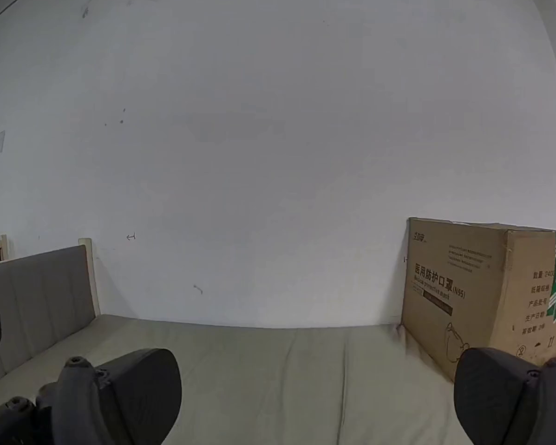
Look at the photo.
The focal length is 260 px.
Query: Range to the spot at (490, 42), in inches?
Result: 37.3 inches
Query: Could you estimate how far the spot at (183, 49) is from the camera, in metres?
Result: 1.073 metres
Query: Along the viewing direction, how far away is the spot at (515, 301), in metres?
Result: 0.465 metres
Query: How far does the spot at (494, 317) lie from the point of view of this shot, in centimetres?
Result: 47.9 centimetres
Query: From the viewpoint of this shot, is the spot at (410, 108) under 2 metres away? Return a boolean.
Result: true
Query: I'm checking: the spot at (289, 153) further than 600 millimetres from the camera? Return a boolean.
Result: true
